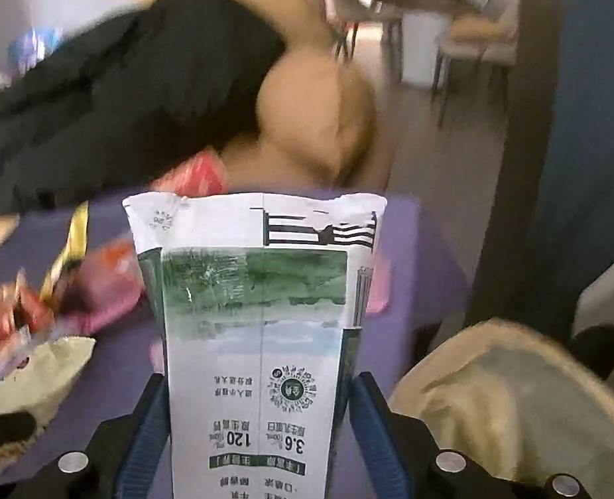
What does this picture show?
A gripper holds an upside-down white and green carton in front of a purple surface with colourful packages on it, with chairs blurred in the background.
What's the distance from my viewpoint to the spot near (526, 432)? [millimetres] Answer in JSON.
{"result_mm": 236}
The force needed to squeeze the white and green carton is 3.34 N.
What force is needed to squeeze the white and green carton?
It takes a force of 3.34 N.
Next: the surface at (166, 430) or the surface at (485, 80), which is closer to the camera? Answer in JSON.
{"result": "surface at (166, 430)"}
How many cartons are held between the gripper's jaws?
There is one carton between the jaws.
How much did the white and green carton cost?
Can't tell from the photo.
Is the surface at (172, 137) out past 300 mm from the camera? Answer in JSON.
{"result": true}
